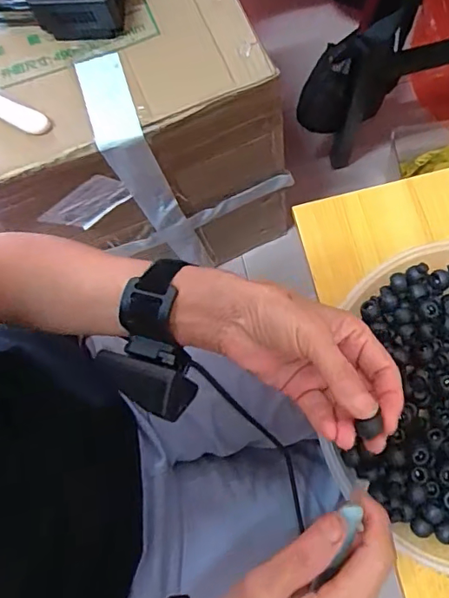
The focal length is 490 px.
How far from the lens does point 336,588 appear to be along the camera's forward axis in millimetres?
248

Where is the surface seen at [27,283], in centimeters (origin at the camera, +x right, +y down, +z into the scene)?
(-12.9, -1.2, 34.5)

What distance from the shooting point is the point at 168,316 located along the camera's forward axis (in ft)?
1.05

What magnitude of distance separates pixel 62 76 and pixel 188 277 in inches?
11.69

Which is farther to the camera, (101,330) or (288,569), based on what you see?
(101,330)

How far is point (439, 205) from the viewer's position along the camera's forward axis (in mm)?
406

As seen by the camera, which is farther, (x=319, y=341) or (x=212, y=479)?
(x=212, y=479)

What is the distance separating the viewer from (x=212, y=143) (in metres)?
0.56

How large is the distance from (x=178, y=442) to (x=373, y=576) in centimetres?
30.0

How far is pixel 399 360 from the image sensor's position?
361mm

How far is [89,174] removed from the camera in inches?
20.02

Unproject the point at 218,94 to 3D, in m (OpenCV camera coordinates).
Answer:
(-0.005, -0.198, 0.463)

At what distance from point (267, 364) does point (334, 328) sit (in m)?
0.05

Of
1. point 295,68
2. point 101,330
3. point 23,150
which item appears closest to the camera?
point 101,330

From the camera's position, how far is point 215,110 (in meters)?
0.49

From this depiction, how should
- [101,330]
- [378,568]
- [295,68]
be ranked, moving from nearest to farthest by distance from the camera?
[378,568] → [101,330] → [295,68]

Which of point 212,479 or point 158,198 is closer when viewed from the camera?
point 212,479

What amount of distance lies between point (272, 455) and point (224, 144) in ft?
1.19

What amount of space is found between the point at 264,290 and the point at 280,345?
35 millimetres

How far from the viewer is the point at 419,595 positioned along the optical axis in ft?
1.13

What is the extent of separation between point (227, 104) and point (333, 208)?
0.17 meters

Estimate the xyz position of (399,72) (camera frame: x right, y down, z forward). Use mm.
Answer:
(258, -335, 675)

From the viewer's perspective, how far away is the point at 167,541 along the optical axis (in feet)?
1.50
